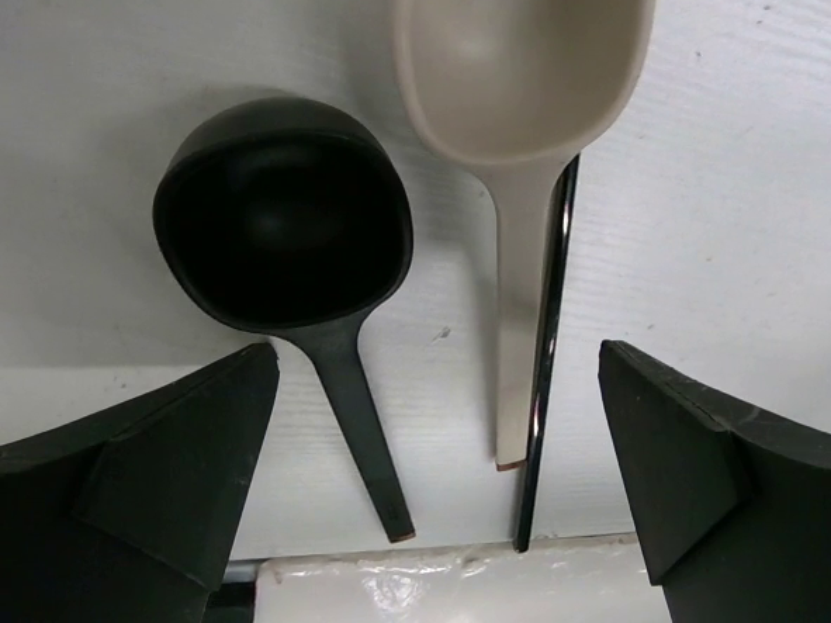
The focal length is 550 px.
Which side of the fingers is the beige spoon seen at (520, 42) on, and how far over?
Right: 1.9 centimetres.
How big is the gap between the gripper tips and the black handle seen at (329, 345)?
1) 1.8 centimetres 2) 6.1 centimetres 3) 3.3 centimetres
3
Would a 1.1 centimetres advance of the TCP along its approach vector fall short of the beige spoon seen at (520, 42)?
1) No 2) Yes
2
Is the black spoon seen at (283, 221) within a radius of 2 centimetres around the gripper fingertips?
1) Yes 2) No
2
